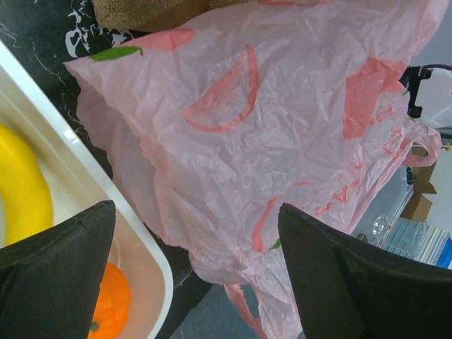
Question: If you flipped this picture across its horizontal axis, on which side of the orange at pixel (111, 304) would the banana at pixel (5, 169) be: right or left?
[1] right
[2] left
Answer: [2]

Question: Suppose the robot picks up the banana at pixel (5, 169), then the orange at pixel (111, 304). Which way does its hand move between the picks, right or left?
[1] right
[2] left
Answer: [1]

